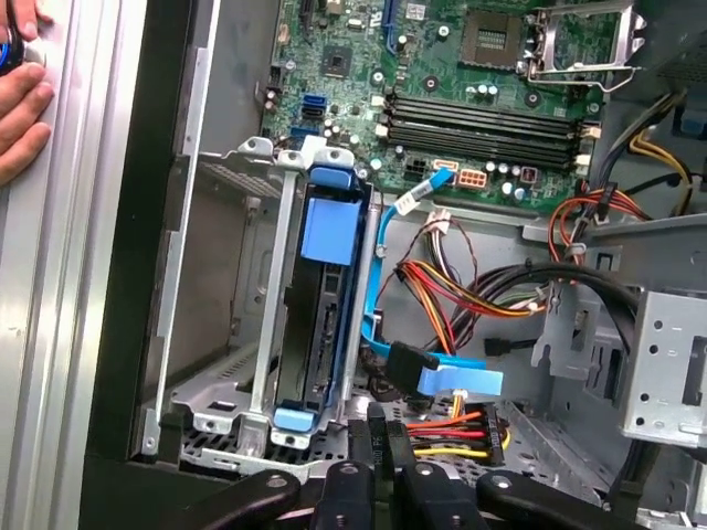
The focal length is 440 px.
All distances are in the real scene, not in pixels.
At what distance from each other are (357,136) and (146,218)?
0.189 m

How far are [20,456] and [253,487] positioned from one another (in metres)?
0.384

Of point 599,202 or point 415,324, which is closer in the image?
point 599,202

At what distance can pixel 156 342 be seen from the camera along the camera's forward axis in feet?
0.599

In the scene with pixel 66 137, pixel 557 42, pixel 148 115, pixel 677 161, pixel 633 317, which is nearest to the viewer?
pixel 148 115

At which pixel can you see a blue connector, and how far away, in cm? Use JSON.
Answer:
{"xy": [455, 379], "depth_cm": 14.1}

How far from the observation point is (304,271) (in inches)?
7.57

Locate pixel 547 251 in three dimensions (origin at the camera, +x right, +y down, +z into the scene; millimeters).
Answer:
(149, -15, 334)

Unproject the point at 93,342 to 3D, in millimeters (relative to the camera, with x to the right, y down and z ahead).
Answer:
(-217, 60, 361)

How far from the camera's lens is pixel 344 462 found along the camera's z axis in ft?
0.393

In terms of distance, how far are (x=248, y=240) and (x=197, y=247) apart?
0.302ft

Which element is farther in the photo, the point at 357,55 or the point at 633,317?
the point at 357,55

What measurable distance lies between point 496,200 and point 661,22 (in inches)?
5.71

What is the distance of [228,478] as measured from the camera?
178 mm

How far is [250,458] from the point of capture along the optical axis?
0.597 feet

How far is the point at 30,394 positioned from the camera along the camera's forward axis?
36.4cm

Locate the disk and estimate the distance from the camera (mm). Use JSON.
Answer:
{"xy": [327, 320], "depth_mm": 193}

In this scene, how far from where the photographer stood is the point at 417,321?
0.340 m

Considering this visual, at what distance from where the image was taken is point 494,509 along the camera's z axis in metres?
0.102
